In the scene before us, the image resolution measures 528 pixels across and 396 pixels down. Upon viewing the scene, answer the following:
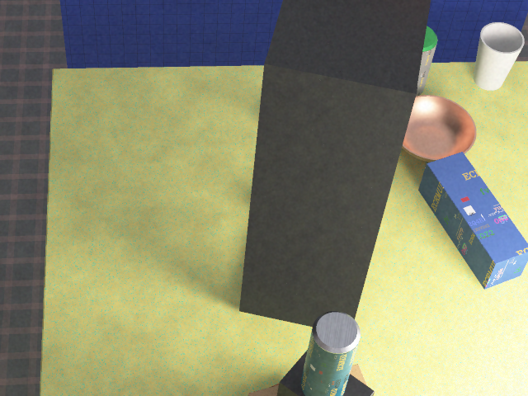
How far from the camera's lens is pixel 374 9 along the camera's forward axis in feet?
3.92

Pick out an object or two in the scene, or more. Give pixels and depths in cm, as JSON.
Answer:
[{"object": "bowl", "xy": [438, 129], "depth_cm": 178.0}, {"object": "cup", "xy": [497, 54], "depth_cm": 176.6}]

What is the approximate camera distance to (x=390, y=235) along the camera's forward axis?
1645 mm

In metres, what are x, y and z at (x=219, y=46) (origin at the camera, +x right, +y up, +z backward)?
(-0.098, 0.329, -2.296)

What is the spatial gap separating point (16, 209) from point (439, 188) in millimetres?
1132

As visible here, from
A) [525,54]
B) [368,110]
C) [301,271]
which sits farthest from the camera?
[525,54]

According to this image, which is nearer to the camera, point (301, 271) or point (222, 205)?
point (301, 271)

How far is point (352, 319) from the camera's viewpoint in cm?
115.9

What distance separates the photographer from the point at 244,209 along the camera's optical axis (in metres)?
1.66

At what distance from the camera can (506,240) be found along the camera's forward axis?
1567 mm

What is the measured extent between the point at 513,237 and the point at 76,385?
2.204ft

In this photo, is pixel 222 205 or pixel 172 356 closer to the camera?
pixel 172 356

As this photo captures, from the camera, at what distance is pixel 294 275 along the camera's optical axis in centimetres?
144.1

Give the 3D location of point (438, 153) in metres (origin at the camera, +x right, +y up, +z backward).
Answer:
(0.289, 0.073, -1.747)

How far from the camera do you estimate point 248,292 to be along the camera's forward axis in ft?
4.91

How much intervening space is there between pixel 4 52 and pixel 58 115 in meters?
1.03

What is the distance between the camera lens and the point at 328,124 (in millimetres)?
1186

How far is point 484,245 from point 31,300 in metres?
1.09
